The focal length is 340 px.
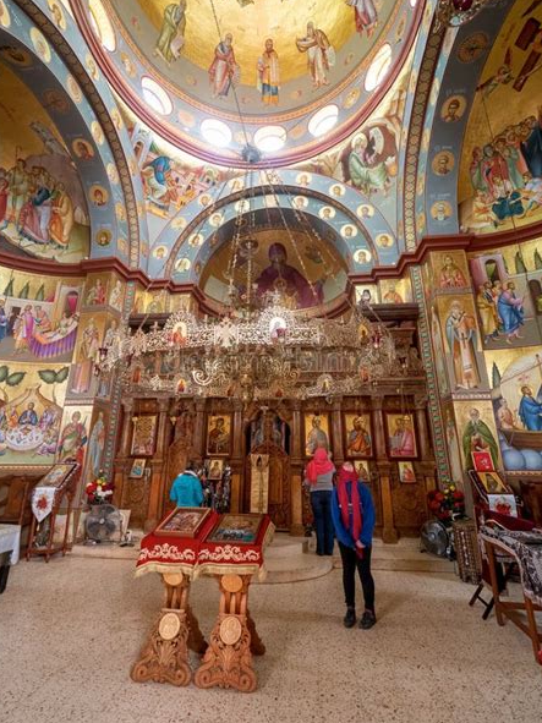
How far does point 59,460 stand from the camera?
7.77 meters

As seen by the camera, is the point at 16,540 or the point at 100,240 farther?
the point at 100,240

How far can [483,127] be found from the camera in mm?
7947

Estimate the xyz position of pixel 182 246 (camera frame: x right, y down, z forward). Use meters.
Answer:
(-2.82, -3.69, 10.97)

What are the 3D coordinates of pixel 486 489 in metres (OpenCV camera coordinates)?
(3.82, 2.27, 6.13)

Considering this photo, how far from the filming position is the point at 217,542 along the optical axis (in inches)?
117

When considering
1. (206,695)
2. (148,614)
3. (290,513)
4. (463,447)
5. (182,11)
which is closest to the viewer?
(206,695)

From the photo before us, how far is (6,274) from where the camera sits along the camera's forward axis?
890 centimetres

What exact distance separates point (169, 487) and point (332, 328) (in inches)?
234

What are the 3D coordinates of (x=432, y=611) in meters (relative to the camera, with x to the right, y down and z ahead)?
(1.94, 2.98, 4.19)

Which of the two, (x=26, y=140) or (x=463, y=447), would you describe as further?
(x=26, y=140)

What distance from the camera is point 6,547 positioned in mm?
4576

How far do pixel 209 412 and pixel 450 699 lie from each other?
24.4 ft

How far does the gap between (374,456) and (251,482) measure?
307cm

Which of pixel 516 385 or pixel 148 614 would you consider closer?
pixel 148 614

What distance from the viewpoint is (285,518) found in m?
8.30

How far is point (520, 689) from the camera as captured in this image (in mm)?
2734

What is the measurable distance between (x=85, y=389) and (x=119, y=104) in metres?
7.78

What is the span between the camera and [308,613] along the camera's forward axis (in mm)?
4117

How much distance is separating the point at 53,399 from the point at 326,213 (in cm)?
934

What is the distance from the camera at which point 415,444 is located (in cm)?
819

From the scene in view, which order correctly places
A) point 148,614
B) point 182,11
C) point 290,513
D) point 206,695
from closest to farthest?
1. point 206,695
2. point 148,614
3. point 290,513
4. point 182,11

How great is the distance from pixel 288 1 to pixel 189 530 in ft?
49.1
